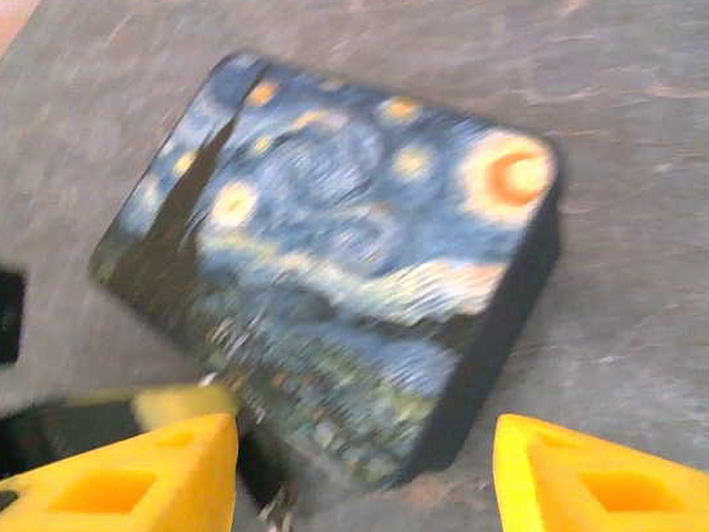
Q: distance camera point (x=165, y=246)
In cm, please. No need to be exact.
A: It's 22 cm away.
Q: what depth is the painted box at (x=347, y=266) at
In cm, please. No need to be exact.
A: About 18 cm.
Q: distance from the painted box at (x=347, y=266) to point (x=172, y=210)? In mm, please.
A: Roughly 92 mm.
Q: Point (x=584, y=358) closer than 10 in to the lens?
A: Yes
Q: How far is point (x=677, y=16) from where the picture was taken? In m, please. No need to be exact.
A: Around 0.24 m.
